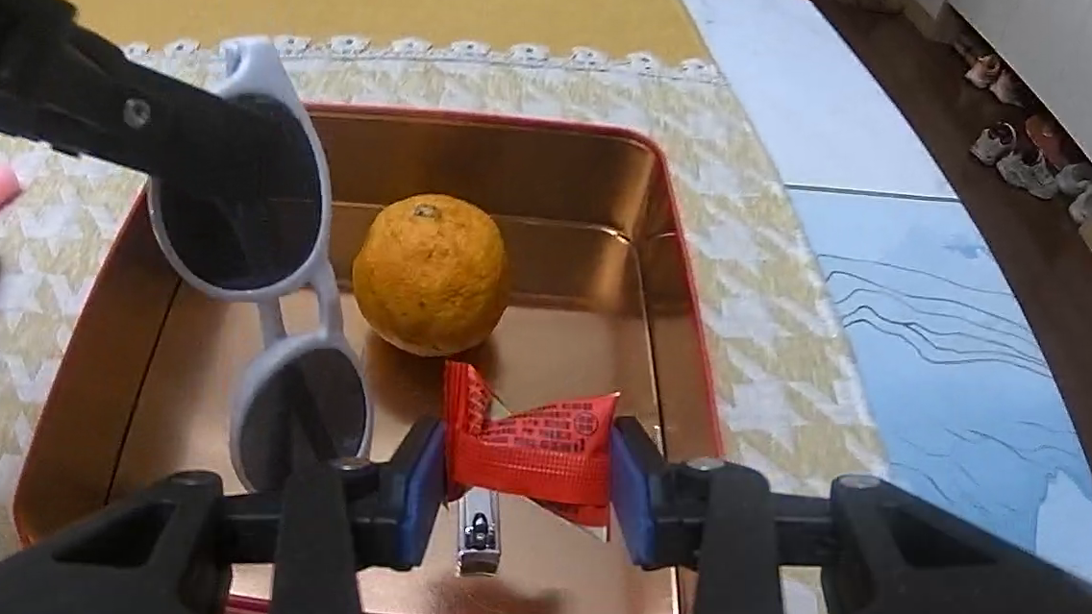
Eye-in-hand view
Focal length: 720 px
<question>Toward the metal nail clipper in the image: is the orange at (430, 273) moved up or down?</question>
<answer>down</answer>
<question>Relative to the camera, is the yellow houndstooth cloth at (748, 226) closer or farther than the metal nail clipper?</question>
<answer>farther</answer>
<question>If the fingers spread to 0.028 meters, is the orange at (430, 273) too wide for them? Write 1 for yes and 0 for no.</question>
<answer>1</answer>
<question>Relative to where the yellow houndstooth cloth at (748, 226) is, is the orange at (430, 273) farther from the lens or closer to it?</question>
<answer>closer</answer>
